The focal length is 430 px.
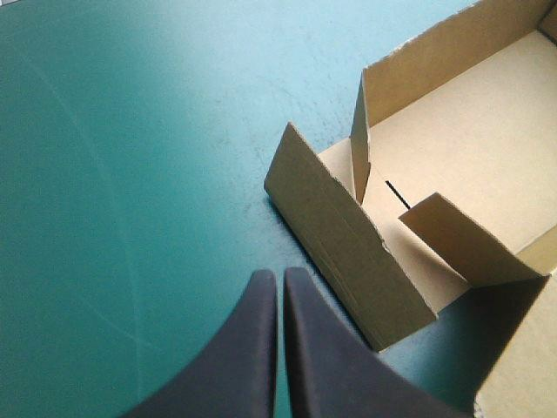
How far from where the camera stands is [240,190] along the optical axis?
0.448 m

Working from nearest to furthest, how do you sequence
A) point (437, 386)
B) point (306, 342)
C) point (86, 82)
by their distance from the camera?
1. point (306, 342)
2. point (437, 386)
3. point (86, 82)

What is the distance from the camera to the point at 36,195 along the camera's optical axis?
0.456 metres

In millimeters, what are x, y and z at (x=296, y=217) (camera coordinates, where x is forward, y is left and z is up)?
(396, -20, -28)

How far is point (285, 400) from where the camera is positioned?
0.370 meters

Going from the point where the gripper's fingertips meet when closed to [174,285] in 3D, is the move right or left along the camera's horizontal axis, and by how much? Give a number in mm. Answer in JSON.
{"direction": "left", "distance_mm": 98}

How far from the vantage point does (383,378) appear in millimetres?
68

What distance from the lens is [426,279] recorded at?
40.0cm

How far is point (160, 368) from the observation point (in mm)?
387

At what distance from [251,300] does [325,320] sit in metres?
0.018

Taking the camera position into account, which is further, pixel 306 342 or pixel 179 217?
pixel 179 217

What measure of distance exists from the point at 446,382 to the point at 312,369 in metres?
0.354

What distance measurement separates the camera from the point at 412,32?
0.510m

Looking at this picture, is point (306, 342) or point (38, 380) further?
point (38, 380)

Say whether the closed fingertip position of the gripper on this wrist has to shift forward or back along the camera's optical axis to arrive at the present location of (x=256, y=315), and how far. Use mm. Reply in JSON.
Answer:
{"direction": "back", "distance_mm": 30}

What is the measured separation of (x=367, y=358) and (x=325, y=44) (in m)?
0.482

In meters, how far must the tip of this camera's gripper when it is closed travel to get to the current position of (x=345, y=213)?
0.219

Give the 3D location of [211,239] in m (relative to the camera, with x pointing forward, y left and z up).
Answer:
(0.430, 0.064, -0.052)

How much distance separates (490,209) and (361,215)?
179mm

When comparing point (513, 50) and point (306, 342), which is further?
point (513, 50)

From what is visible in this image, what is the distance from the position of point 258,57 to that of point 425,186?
24.0cm

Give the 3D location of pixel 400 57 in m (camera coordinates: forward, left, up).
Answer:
(0.379, -0.110, 0.114)

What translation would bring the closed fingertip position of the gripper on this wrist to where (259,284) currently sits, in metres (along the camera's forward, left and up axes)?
(-0.016, 0.005, 0.008)

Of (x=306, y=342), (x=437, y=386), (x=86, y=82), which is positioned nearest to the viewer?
(x=306, y=342)

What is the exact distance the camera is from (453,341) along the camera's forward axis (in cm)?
37.8

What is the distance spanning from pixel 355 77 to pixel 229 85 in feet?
0.474

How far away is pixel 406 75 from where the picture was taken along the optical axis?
0.410m
